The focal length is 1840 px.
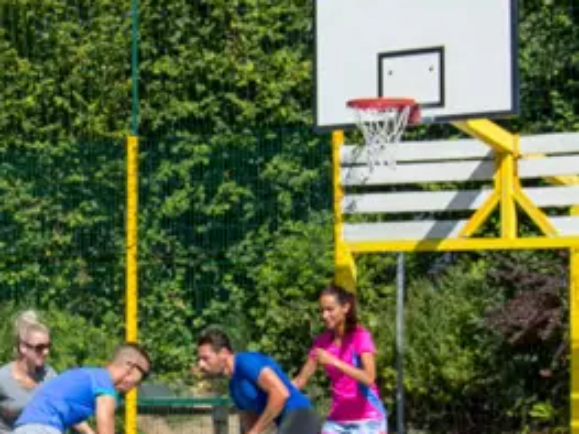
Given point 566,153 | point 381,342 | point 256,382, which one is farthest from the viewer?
point 381,342

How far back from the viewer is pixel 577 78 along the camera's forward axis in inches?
711

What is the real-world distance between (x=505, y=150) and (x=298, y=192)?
2.36 meters

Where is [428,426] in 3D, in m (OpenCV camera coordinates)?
(1.46, 2.22, 19.73)

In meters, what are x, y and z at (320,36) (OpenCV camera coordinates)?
(0.29, -1.73, 17.90)

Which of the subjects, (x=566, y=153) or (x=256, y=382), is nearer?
(x=256, y=382)

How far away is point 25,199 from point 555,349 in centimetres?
579

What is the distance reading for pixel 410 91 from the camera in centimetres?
1725

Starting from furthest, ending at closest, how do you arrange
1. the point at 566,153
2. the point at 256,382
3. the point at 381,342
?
the point at 381,342
the point at 566,153
the point at 256,382

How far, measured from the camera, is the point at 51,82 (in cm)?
2100

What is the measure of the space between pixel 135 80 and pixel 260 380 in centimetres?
777

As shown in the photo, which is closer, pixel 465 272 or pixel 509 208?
pixel 509 208

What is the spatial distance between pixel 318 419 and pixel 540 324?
7.68 m

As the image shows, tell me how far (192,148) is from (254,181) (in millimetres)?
700

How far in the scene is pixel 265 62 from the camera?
22.5m

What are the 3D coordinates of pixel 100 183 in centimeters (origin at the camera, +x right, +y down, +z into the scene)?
(-195, -34, 1894)

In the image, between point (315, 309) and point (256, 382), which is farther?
point (315, 309)

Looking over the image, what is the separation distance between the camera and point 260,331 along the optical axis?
18843 millimetres

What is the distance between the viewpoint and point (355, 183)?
58.6 ft

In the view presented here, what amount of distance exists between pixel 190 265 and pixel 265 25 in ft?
17.2

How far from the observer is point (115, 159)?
61.8ft

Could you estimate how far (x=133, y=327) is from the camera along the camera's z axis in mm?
18572

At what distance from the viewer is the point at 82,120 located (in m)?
20.4
